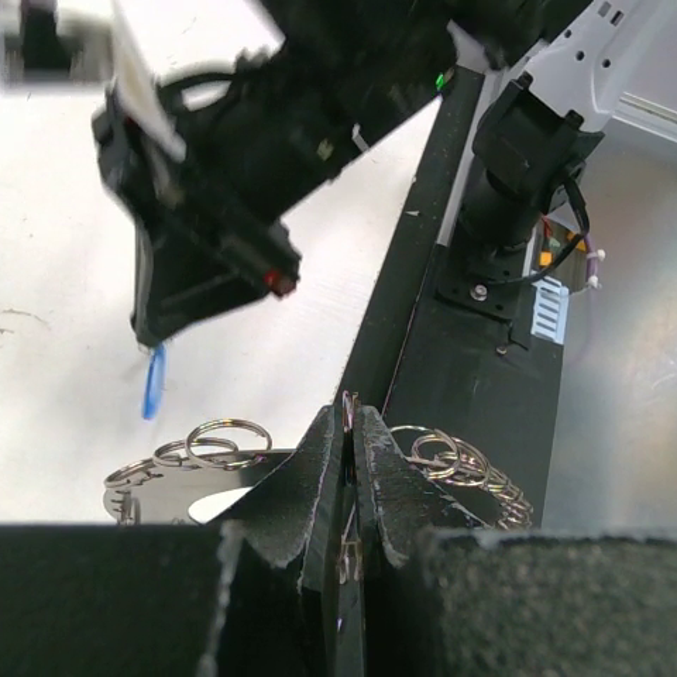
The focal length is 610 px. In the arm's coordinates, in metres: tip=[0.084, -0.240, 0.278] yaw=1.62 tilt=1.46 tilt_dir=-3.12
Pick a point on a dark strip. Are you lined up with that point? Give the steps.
Dark strip: at (375, 353)
Spot straight below the gripper: (268, 609)
Offset right in the picture: about 0.066 m
Offset up in the picture: about 0.185 m
Picture right, in the arm's axes = (cos(yaw), sin(yaw)) = (cos(1.62), sin(1.62)) = (-0.049, 0.999)
Picture up, in the arm's axes = (-sin(yaw), cos(yaw)) = (-0.999, -0.049)
Move = offset right * picture right + offset up * picture up = 0.066 * (-0.049, 0.999) + 0.185 * (-0.999, -0.049) = (-0.188, 0.057) m
Target = tip + move = (0.084, -0.240) + (-0.188, 0.057) = (-0.104, -0.183) m
Distance to move = sqrt((-0.188)^2 + 0.057^2) = 0.196 m
Lined up (within 0.02 m)? 0.196 >= 0.02, so no
